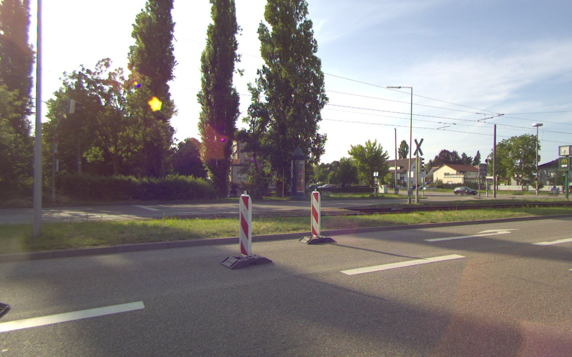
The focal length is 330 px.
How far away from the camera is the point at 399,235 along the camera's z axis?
28.0 ft

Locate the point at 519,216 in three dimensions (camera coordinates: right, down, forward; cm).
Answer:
(967, 151, 1369)

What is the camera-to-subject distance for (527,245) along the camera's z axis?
758cm

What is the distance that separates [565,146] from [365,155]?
3572 centimetres

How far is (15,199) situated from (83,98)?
758cm

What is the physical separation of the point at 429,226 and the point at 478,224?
1.89 metres

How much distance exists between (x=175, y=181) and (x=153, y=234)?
71.3 feet

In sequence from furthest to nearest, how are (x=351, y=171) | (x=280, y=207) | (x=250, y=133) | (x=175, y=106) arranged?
(x=351, y=171) > (x=250, y=133) > (x=175, y=106) > (x=280, y=207)

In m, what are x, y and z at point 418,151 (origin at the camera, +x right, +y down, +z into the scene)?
(9.84, -1.96, 24.57)

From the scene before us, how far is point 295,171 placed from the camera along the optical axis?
3401 cm

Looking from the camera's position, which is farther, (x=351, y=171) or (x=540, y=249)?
(x=351, y=171)

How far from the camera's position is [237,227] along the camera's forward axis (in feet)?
19.2

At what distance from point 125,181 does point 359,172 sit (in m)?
50.5

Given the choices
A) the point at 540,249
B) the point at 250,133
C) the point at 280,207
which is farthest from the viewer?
the point at 250,133

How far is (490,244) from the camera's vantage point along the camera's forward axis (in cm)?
758

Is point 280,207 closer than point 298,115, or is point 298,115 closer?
point 280,207

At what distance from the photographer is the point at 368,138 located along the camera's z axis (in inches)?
2563

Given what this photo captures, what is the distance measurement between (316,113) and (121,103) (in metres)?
24.1

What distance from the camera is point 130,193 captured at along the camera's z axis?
86.3 feet

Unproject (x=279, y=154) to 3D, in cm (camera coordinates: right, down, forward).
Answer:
(-81, -269, 3858)

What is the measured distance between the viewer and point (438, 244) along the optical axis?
7519 millimetres

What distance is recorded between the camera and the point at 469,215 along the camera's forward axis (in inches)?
493

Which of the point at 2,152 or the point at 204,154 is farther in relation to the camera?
the point at 204,154
